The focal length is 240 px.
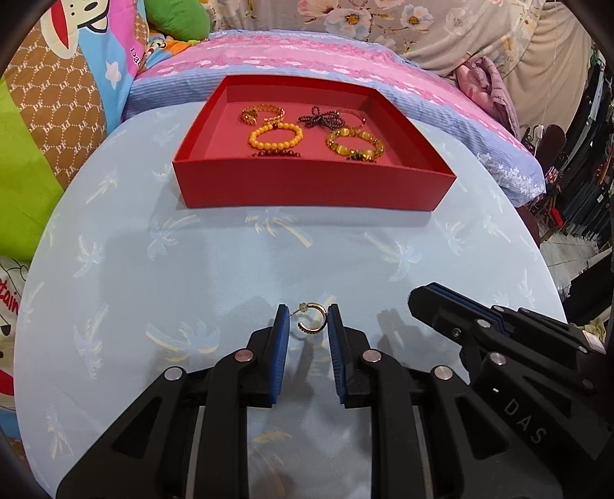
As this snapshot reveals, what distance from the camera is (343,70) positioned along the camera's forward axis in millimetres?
411

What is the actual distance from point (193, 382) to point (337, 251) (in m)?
0.134

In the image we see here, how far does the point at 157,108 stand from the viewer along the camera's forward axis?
293 millimetres

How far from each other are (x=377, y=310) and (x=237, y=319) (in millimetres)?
94

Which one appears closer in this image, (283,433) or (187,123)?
(283,433)

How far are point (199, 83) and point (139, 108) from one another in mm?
138

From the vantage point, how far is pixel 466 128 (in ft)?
1.366

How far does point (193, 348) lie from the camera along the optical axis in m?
0.123

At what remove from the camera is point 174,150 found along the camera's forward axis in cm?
22.5

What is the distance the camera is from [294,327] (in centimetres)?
14.2

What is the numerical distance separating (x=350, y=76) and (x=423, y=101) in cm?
17.2

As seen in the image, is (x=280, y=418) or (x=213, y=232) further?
(x=213, y=232)

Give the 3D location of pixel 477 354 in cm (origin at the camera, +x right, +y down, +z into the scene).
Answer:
(6.5, 4.0, 6.6)

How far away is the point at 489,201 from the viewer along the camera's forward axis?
267 millimetres

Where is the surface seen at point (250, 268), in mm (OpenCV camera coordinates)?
(-39, 13, 160)

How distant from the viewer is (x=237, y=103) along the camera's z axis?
30.5 centimetres

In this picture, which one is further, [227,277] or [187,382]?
[227,277]

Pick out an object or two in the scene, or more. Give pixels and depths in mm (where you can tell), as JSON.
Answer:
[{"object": "red tray", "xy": [307, 188], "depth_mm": 180}, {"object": "gold hoop earring", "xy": [312, 319]}, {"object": "light blue table", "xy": [192, 269], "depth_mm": 152}]
